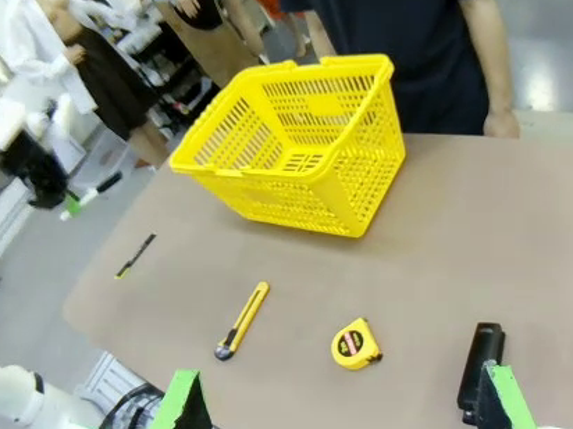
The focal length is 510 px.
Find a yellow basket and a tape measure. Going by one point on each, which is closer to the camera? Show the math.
Yellow basket: pixel (298, 146), depth ~ 100.2 cm
Tape measure: pixel (353, 347), depth ~ 65.0 cm
Compare the depths: 65.0 < 100.2
Answer: tape measure
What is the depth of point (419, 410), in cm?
57.8
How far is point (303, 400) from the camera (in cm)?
65.6
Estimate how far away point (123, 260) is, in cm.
107.8
